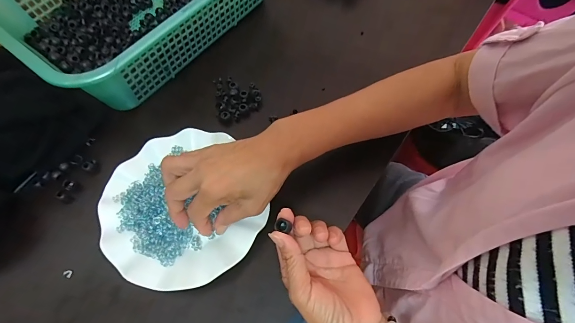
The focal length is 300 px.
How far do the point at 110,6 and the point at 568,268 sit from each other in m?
0.641

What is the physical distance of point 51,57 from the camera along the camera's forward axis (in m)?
0.401

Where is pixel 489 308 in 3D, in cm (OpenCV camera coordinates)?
(12.4, 9.0, 18.2)

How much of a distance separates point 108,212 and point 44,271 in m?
0.097

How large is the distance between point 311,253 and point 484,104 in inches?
8.97

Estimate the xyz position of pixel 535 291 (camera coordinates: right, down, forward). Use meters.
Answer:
(0.142, 0.074, 0.170)

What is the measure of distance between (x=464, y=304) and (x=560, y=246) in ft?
0.232

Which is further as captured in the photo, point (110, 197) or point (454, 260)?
point (110, 197)

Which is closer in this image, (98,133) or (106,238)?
(106,238)

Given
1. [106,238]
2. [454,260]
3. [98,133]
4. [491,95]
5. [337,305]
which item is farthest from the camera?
[98,133]

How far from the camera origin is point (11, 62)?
0.342m

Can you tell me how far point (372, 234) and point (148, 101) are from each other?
37.7 cm

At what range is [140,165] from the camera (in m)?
0.368

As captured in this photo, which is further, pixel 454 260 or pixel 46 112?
pixel 46 112

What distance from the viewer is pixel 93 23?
1.524ft

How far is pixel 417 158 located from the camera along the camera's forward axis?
2.329 ft

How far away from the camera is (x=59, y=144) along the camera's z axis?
0.381m

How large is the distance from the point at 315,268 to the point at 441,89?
8.96 inches

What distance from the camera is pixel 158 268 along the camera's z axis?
12.36 inches

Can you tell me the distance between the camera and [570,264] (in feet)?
0.533

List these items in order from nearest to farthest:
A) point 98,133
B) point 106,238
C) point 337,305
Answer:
point 337,305
point 106,238
point 98,133

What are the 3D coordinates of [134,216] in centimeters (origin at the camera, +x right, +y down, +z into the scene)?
(-17.3, 6.3, 33.6)

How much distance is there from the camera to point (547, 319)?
6.46 inches
